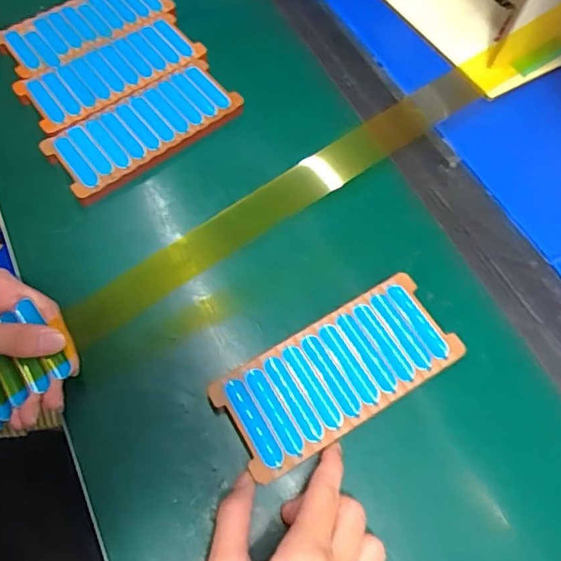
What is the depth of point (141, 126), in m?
0.474
